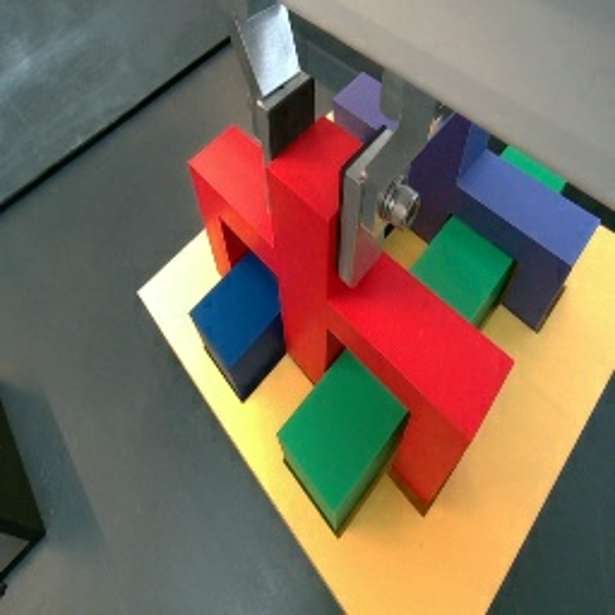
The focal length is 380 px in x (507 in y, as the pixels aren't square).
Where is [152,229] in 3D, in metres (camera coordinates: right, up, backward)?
(-0.137, 0.054, -0.346)

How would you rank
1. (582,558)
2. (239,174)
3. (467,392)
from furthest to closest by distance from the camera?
(582,558) → (239,174) → (467,392)

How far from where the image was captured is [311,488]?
0.170 meters

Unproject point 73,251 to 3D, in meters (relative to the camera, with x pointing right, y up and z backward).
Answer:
(-0.211, 0.039, -0.346)

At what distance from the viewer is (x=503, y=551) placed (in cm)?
16.5

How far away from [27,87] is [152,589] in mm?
387

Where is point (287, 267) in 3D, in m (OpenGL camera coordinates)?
(-0.006, 0.013, -0.162)

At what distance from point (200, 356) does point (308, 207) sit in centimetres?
12.4

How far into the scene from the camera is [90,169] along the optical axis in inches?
15.49

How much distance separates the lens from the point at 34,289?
331mm

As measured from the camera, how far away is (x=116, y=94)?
413 mm

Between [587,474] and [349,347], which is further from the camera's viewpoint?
[587,474]

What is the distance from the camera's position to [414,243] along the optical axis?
24.4cm

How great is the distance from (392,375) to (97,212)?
335mm

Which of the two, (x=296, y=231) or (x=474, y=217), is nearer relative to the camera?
(x=296, y=231)

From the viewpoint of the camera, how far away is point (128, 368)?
28.7 cm

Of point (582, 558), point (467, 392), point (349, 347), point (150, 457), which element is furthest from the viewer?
point (150, 457)

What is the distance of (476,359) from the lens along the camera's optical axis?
5.42 inches

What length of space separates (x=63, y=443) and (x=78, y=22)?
337 mm

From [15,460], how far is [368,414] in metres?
0.250

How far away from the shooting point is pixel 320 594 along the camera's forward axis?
213 millimetres

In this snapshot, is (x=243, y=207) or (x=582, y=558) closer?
(x=243, y=207)

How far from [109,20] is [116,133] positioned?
0.092 m
